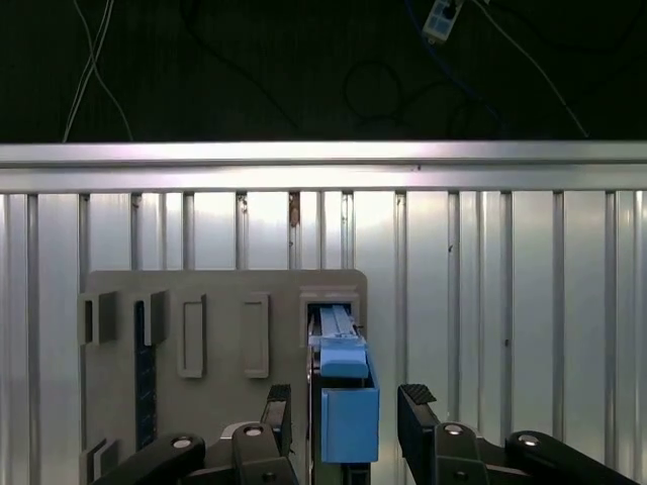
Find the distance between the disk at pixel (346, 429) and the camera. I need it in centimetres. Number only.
14.2
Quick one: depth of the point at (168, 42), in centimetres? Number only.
112.8
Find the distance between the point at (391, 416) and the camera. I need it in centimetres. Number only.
30.1
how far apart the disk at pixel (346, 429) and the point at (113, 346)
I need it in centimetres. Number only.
22.3
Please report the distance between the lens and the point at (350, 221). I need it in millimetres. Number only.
304
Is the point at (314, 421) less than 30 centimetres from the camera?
yes
